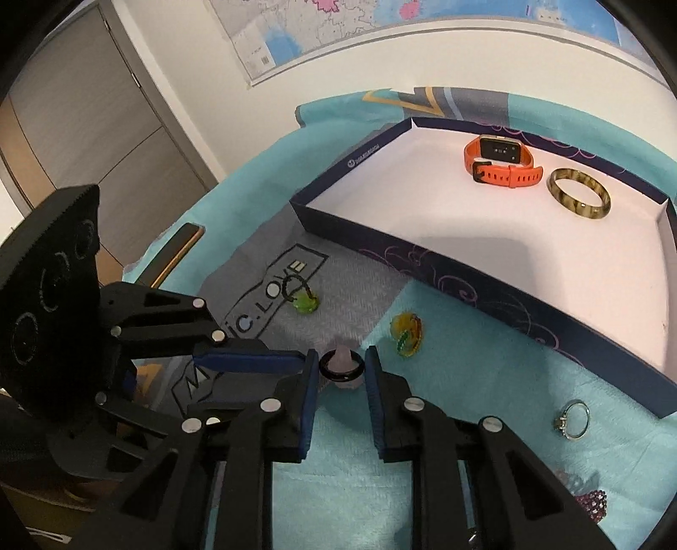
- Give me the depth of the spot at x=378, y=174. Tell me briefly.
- From the viewpoint of this photo, the spot at x=378, y=174 is 22.1 cm away.
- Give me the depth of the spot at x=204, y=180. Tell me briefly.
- From the viewpoint of this photo, the spot at x=204, y=180 is 115.3 cm away.
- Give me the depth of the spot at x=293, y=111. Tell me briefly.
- From the viewpoint of this photo, the spot at x=293, y=111 is 51.4 cm away.
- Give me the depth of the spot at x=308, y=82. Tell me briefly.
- From the viewpoint of this photo, the spot at x=308, y=82 is 40.8 cm away.
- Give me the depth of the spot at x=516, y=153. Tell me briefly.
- From the viewpoint of this photo, the spot at x=516, y=153 is 17.0 cm away.
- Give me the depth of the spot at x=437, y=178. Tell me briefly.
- From the viewpoint of this photo, the spot at x=437, y=178 is 19.9 cm away.
